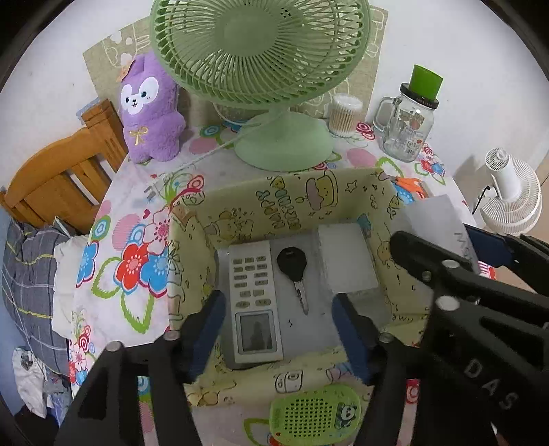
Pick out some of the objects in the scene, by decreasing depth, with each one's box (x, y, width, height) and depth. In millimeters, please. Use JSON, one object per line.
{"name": "cotton swab container", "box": [328, 94, 35, 43], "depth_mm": 308}
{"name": "purple plush toy", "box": [120, 51, 65, 112], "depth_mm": 274}
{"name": "glass mason jar", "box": [373, 83, 66, 79], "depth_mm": 255}
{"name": "black key", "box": [277, 247, 31, 68], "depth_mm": 228}
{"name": "white remote control", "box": [229, 240, 54, 124], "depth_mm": 175}

